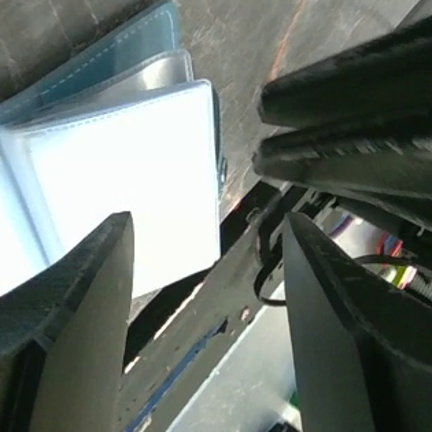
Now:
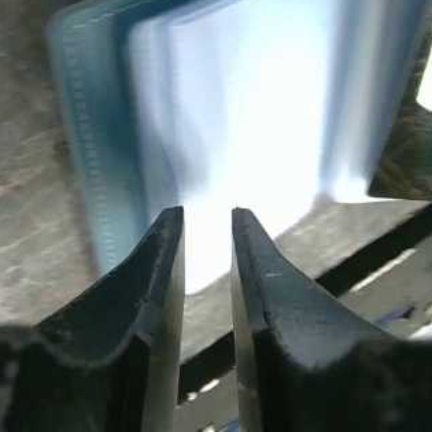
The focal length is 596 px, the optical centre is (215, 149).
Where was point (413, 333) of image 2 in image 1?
[236, 340]
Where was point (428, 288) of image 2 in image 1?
[234, 301]
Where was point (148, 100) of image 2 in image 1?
out of view
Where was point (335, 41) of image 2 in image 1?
[8, 214]
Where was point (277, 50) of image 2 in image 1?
out of view
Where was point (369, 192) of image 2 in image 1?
hidden
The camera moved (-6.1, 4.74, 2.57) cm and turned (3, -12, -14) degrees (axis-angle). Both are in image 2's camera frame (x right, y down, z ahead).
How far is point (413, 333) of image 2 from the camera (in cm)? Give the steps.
In image 1: (236, 340)
Lens distortion: small
Corrected for the turn = (236, 340) rotated by (-3, 12, 14) degrees = (311, 394)
Parallax in x = 311 - 413 = -102 px
Pixels from centre = 311 - 215 = 96 px
Depth = (focal length * move right - pixels from centre * move ahead) / parallax = (596 * (-6.1) - 96 * 2.57) / (-102) = (-3635.6 - 246.72) / (-102) = -3882.32 / (-102) = 38.1 cm
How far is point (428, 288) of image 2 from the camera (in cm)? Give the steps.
In image 1: (234, 301)
Lens distortion: small
Corrected for the turn = (234, 301) rotated by (-3, 12, 14) degrees = (318, 354)
Parallax in x = 318 - 428 = -110 px
Pixels from centre = 318 - 215 = 103 px
Depth = (focal length * move right - pixels from centre * move ahead) / parallax = (596 * (-6.1) - 103 * 2.57) / (-110) = (-3635.6 - 264.71) / (-110) = -3900.31 / (-110) = 35.5 cm
